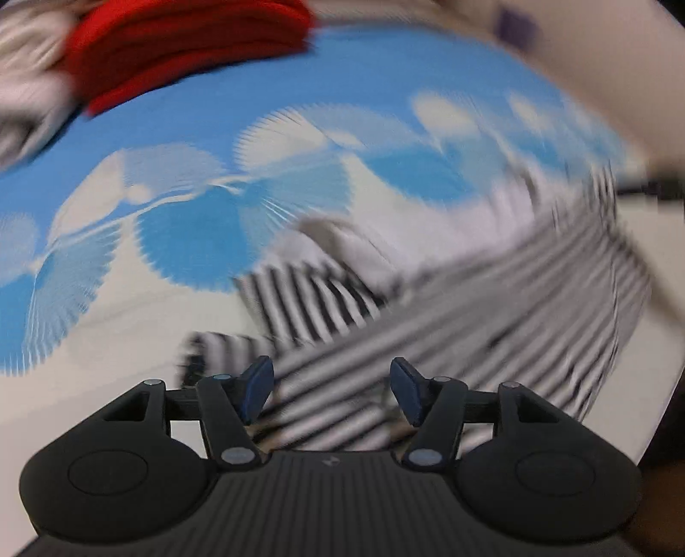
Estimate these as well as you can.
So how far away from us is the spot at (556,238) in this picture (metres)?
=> ~0.337 metres
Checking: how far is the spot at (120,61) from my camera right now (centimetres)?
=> ~40.9 centimetres
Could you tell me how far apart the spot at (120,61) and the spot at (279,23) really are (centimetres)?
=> ~35.5 centimetres
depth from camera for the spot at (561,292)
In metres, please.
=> ~0.291 metres
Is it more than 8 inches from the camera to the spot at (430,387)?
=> no
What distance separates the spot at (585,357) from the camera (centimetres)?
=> ~25.3 centimetres
